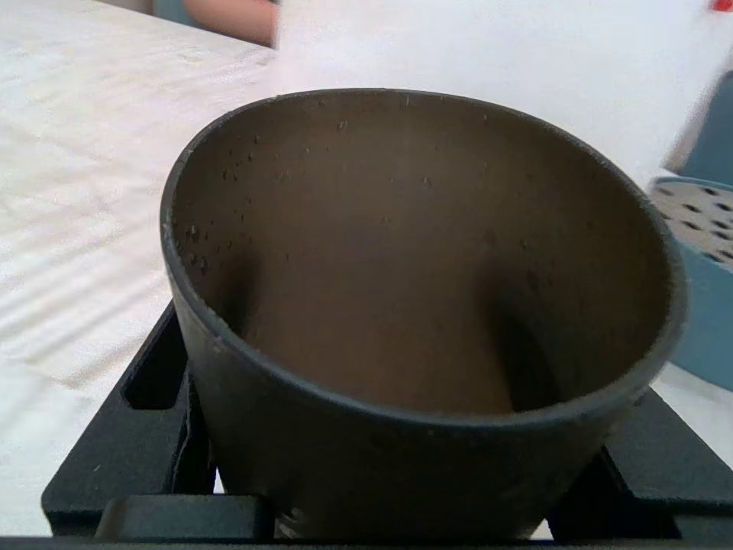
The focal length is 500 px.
(1) How far from the camera would you say the spot at pixel column 68, row 114 is? Tell me briefly.
Solution: The camera is separated from the spot at pixel column 68, row 114 by 35.1 cm.
(2) From the camera, how far is the spot at pixel column 448, row 120? Tell me briefly.
Solution: The camera is separated from the spot at pixel column 448, row 120 by 11.3 cm.
(3) Estimate depth: the spot at pixel column 73, row 343. Tell me briefly.
Solution: The spot at pixel column 73, row 343 lies at roughly 18.3 cm from the camera.
(4) From the camera, how far is the spot at pixel column 642, row 31? Tell me briefly.
Solution: In camera coordinates, the spot at pixel column 642, row 31 has a depth of 20.0 cm.
